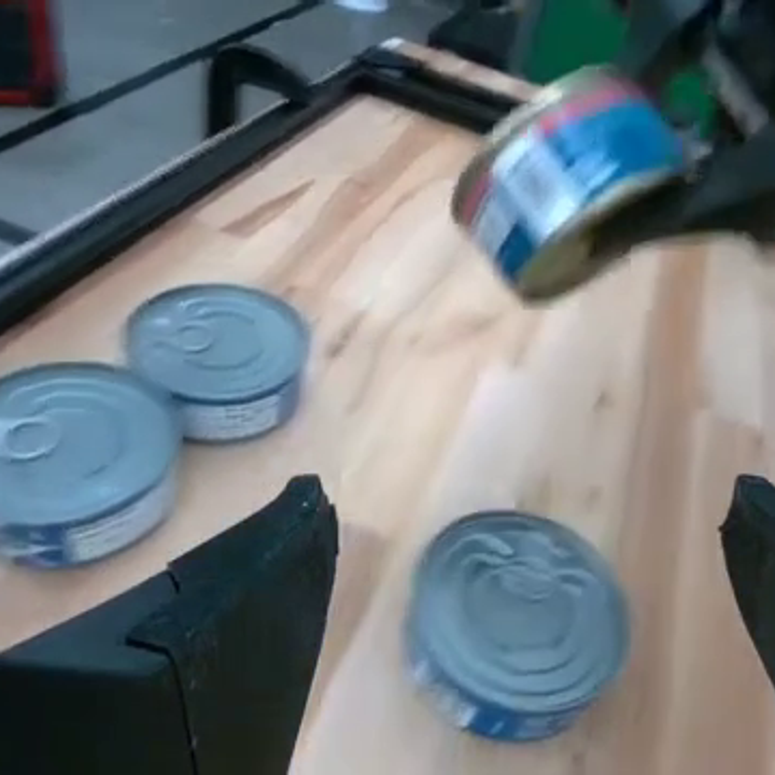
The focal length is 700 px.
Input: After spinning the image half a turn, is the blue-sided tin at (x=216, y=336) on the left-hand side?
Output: no
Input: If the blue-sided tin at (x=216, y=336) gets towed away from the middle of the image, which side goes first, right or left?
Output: left
